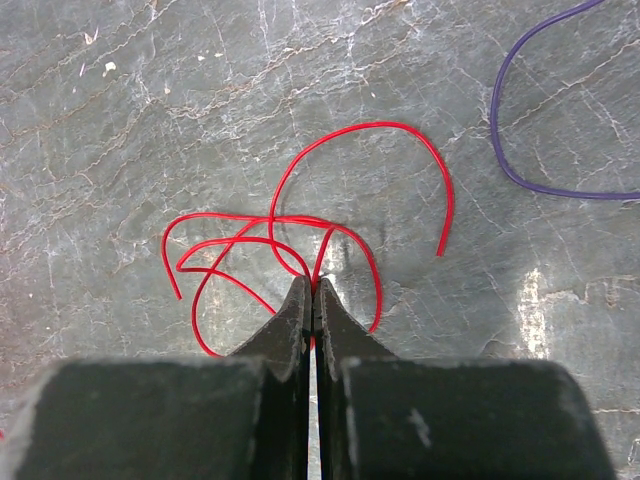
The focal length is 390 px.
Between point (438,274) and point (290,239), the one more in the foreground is point (438,274).
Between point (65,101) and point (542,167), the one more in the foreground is point (542,167).
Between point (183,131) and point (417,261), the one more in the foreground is point (417,261).
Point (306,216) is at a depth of 17.4 centimeters.
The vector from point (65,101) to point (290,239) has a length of 17.3 centimeters.
